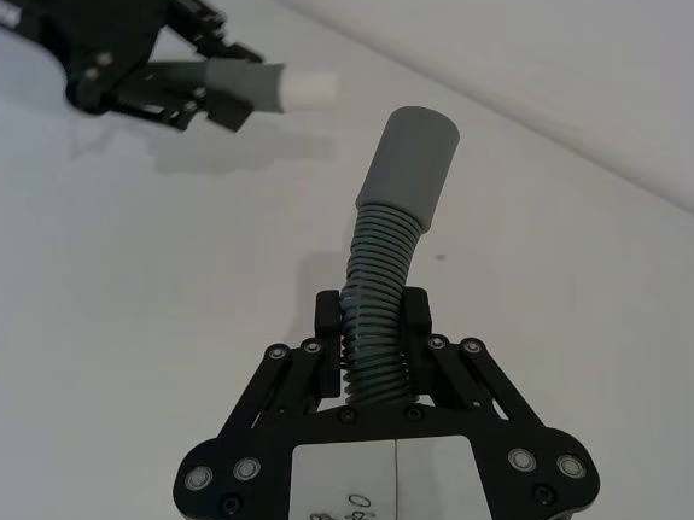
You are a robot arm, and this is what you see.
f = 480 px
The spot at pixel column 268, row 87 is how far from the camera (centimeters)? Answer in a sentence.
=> Measured from the camera, the spot at pixel column 268, row 87 is 22.6 cm away.
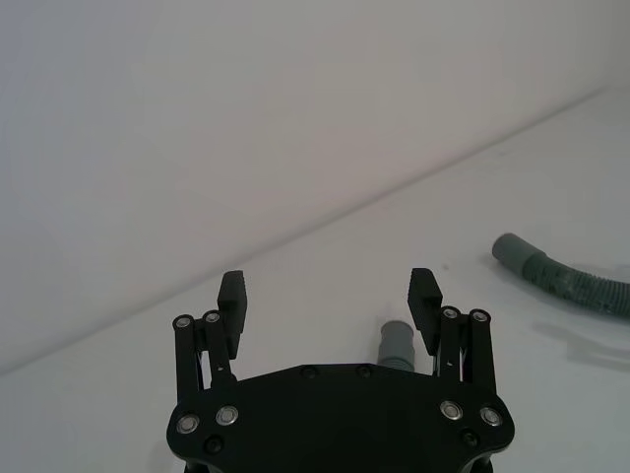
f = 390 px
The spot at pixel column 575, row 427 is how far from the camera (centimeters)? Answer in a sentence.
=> Measured from the camera, the spot at pixel column 575, row 427 is 23.2 cm away.
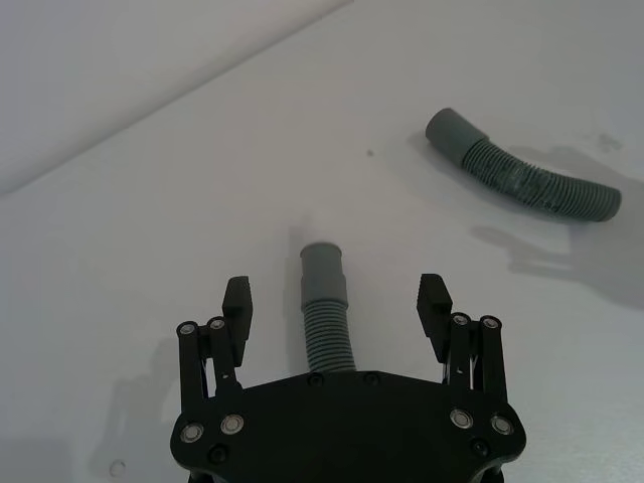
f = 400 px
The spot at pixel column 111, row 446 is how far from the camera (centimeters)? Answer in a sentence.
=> Measured from the camera, the spot at pixel column 111, row 446 is 18.7 cm away.
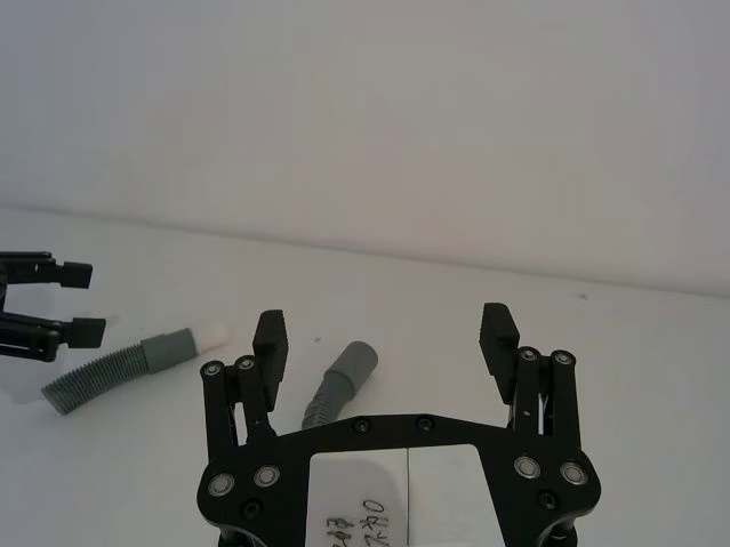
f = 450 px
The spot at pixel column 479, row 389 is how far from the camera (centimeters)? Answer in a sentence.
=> Measured from the camera, the spot at pixel column 479, row 389 is 35.2 cm away.
